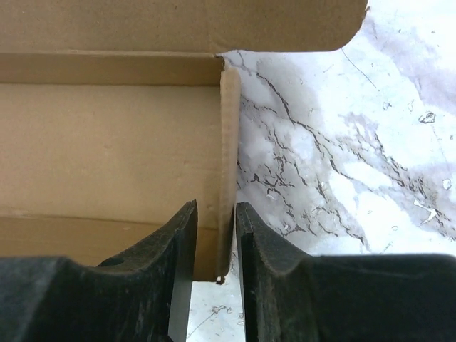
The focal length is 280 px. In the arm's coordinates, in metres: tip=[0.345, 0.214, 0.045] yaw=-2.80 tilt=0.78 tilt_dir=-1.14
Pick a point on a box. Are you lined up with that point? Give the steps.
Box: pixel (119, 97)
Where the gripper would land if lowered vertically: (221, 196)
Offset right in the image ≈ -0.064 m
Offset up in the image ≈ 0.062 m
Image right, in the arm's axes = (cos(yaw), sin(yaw)) = (cos(-2.80), sin(-2.80)) = (-0.942, -0.335)
Image up, in the arm's axes = (-sin(yaw), cos(yaw)) = (0.335, -0.942)
Move = offset right · image right + offset up · image up = -0.064 · (-0.942, -0.335) + 0.062 · (0.335, -0.942) = (0.081, -0.037) m
Goal = tip + move = (0.345, 0.214) + (0.081, -0.037) = (0.426, 0.177) m
Distance to move = √(0.081² + (-0.037)²) = 0.089 m
Lined up (within 0.02 m)? 0.089 ≥ 0.02, so no
